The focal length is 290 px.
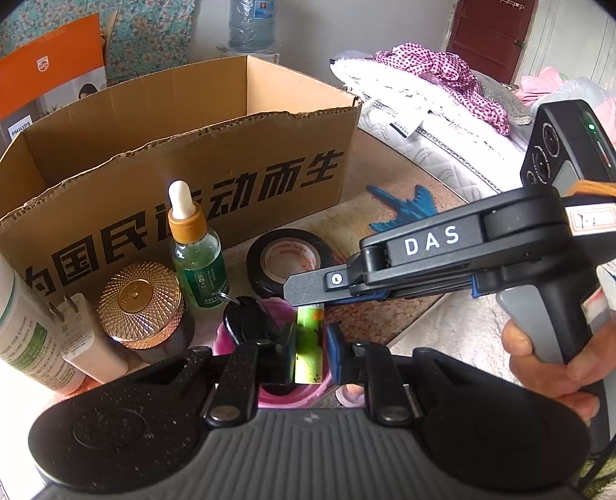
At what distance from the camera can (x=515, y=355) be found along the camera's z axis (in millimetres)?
116

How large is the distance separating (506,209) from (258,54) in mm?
1659

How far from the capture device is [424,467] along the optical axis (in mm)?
39

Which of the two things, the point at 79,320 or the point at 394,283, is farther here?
the point at 79,320

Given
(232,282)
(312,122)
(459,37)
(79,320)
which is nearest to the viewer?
(79,320)

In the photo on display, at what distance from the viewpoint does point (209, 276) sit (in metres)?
0.175

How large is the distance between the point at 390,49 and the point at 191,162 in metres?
2.529

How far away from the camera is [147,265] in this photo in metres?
0.166

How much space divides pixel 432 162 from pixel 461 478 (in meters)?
0.565

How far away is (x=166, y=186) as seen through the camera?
158mm

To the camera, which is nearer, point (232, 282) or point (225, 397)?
point (225, 397)

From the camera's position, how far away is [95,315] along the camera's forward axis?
0.144 metres

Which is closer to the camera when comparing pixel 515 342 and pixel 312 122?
pixel 515 342

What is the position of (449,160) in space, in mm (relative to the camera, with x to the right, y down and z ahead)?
(262, -194, 470)

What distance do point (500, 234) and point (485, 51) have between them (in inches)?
121.87

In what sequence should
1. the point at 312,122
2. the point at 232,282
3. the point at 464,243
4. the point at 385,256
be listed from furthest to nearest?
1. the point at 232,282
2. the point at 312,122
3. the point at 385,256
4. the point at 464,243

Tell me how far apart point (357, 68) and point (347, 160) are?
452mm

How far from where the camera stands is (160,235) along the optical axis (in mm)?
181

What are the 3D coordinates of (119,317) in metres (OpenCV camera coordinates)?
(-0.113, 0.032, 0.141)

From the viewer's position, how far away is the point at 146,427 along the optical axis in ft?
0.152

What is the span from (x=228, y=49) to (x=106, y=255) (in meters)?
1.680

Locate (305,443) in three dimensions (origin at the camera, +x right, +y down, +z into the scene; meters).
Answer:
(-0.001, 0.035, 0.048)

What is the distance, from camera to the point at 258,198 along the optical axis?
0.216m
